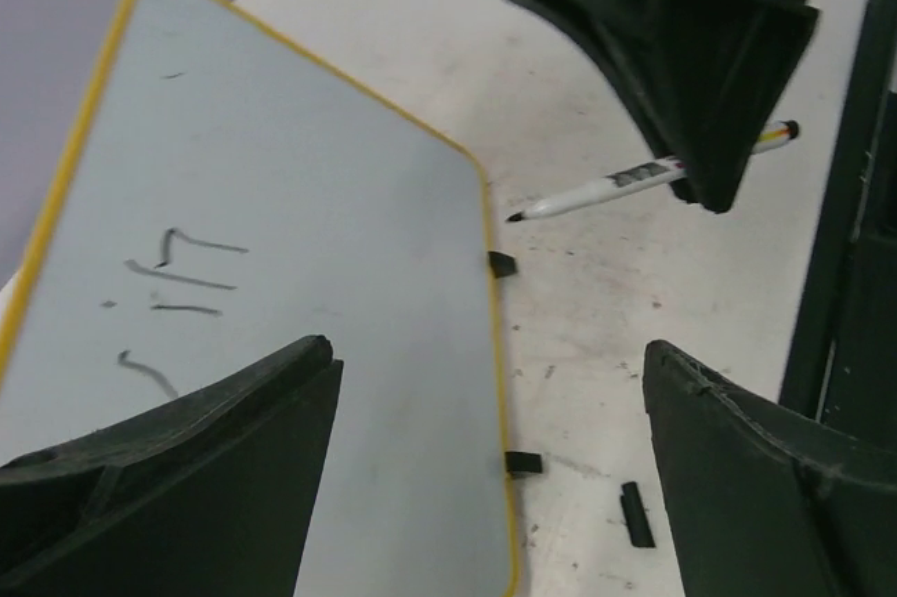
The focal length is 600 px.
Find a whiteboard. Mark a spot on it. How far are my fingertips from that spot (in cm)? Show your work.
Where the fingertips would meet: at (486, 350), depth: about 14.9 cm
Whiteboard: at (263, 219), depth: about 32.9 cm
Ahead = object depth - fingertip depth = 32.9 - 14.9 = 18.0 cm
Right of the fingertips: about -12.9 cm
Down from the fingertips: about -5.2 cm
Total distance = sqrt(ahead^2 + right^2 + down^2) = sqrt(18.0^2 + (-12.9)^2 + (-5.2)^2) = 22.7 cm
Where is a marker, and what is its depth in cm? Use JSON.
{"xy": [658, 172], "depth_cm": 24.1}
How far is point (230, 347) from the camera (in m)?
0.286
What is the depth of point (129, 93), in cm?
29.9
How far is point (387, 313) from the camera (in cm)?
37.0
